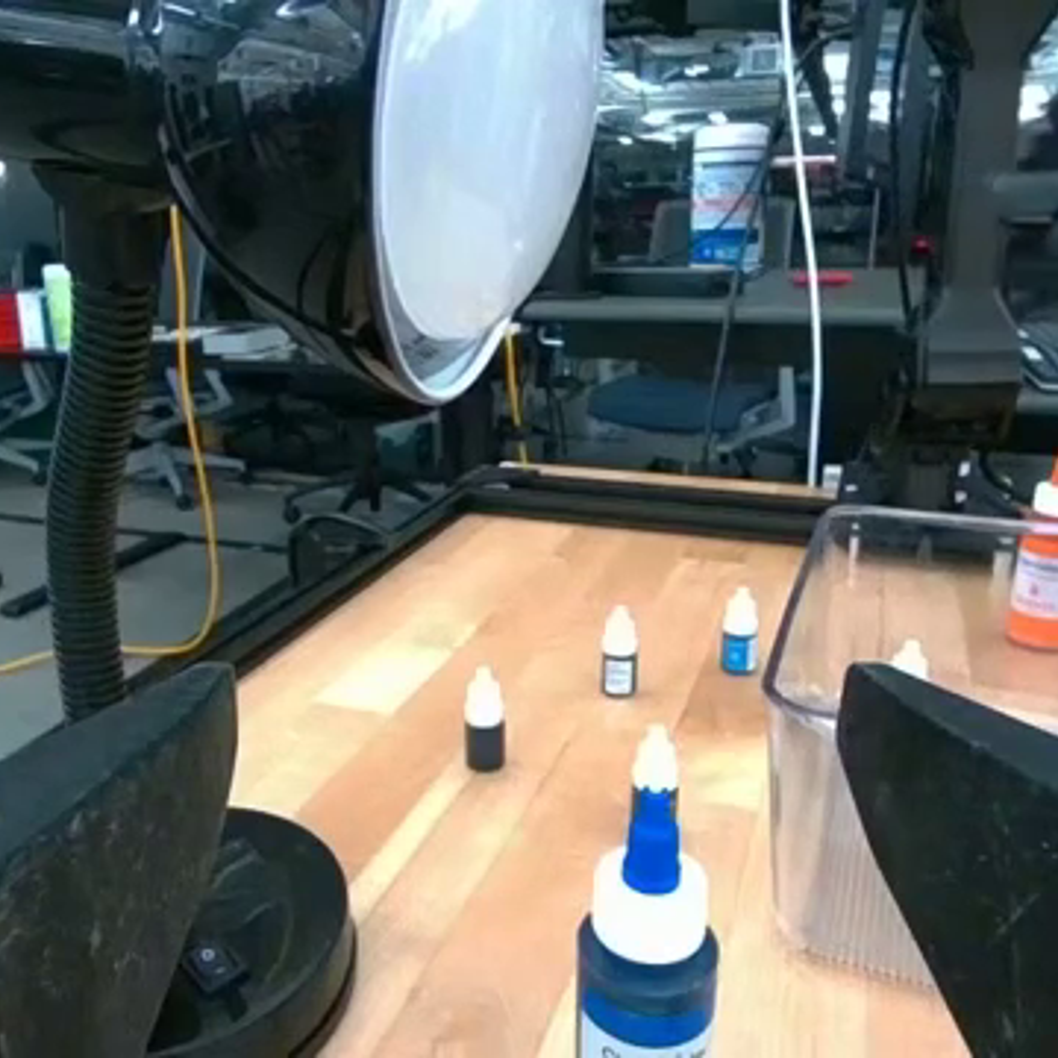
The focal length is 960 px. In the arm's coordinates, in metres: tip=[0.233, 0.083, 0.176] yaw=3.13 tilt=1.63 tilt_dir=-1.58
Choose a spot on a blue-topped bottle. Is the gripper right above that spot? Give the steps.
Blue-topped bottle: pixel (645, 938)
Going straight down, the gripper lands: below the image
Offset right in the image ≈ 0.031 m
Offset up in the image ≈ 0.081 m
Image right, in the arm's axes = (cos(yaw), sin(yaw)) = (cos(3.13), sin(3.13)) = (-1.000, 0.012)
Image up, in the arm's axes = (-sin(yaw), cos(yaw)) = (-0.012, -1.000)
Move = offset right · image right + offset up · image up = 0.031 · (-1.000, 0.012) + 0.081 · (-0.012, -1.000) = (-0.032, -0.081) m
Goal = tip + move = (0.233, 0.083) + (-0.032, -0.081) = (0.201, 0.002) m
Length of the move = √((-0.032)² + (-0.081)²) = 0.087 m
Lined up (within 0.02 m)? 0.087 ≥ 0.02, so no
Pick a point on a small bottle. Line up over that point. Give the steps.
Small bottle: pixel (1050, 568)
Going straight down, the gripper lands: below the image
Offset right in the image ≈ 0.266 m
Offset up in the image ≈ 0.326 m
Image right, in the arm's axes = (cos(yaw), sin(yaw)) = (cos(3.13), sin(3.13)) = (-1.000, 0.012)
Image up, in the arm's axes = (-sin(yaw), cos(yaw)) = (-0.012, -1.000)
Move = offset right · image right + offset up · image up = 0.266 · (-1.000, 0.012) + 0.326 · (-0.012, -1.000) = (-0.270, -0.323) m
Goal = tip + move = (0.233, 0.083) + (-0.270, -0.323) = (-0.037, -0.240) m
Length of the move = √((-0.270)² + (-0.323)²) = 0.421 m
Already lined up (within 0.02 m)? 0.421 ≥ 0.02, so no
